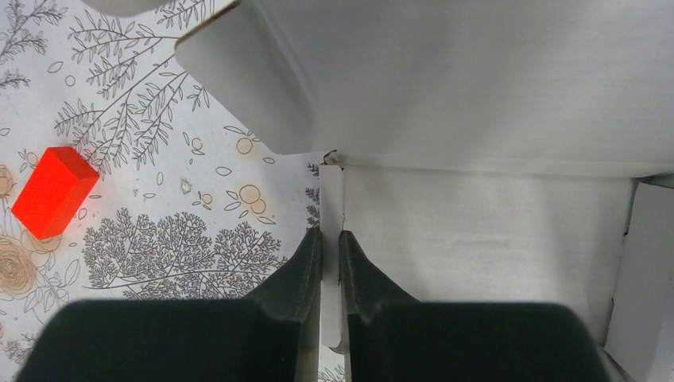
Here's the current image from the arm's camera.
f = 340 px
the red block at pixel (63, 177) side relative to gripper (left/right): left
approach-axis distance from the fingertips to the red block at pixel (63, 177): 4.1 centimeters
